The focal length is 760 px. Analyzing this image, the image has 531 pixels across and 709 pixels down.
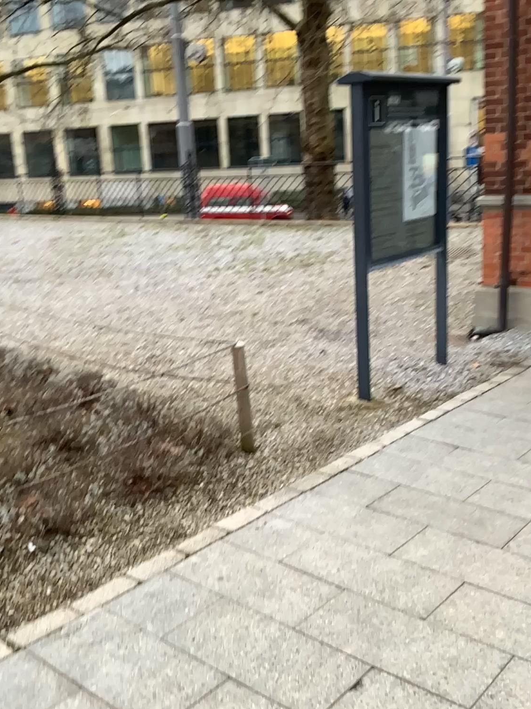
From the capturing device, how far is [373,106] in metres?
4.69

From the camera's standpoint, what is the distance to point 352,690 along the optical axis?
216cm

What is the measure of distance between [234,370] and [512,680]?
2.23m

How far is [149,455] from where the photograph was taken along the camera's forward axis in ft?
11.8

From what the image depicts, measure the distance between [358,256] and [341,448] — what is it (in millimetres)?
1280

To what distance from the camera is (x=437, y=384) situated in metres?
4.98

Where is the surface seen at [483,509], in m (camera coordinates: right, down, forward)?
(0.91, 0.65, 3.22)

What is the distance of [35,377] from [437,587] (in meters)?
2.72

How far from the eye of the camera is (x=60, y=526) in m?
3.18

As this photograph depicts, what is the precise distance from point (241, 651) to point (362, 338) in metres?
2.63

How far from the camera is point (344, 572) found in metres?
2.75

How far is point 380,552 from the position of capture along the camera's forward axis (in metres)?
2.89

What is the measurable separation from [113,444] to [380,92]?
2.73 meters

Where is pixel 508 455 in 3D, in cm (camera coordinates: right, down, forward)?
(120, 50, 378)

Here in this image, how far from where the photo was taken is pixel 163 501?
3423 mm

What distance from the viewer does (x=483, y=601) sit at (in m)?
2.57

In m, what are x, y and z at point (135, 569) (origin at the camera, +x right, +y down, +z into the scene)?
(-0.48, 0.80, 2.83)

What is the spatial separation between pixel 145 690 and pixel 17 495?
1300mm
